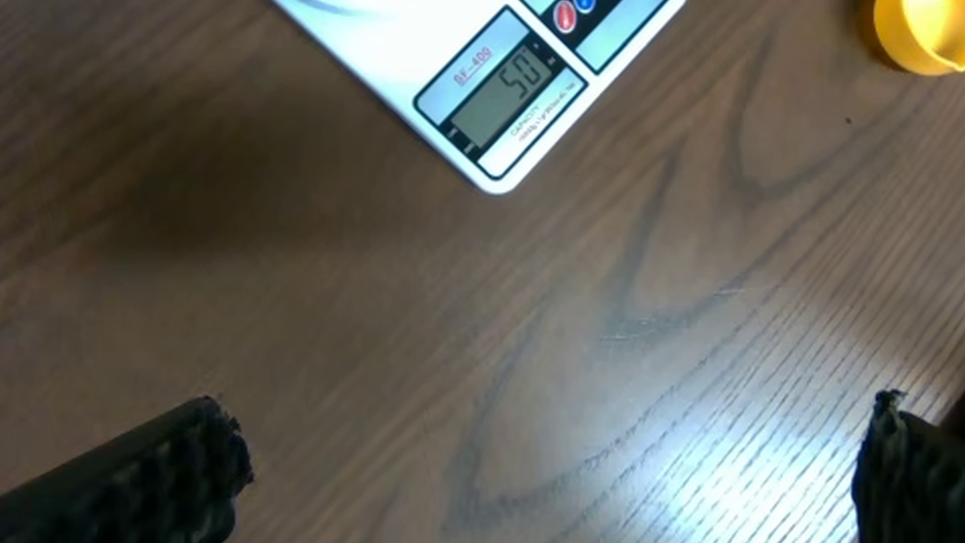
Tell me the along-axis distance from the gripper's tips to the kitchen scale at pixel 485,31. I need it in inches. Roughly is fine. 10 inches
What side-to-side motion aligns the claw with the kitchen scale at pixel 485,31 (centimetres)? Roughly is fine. Left 3 centimetres
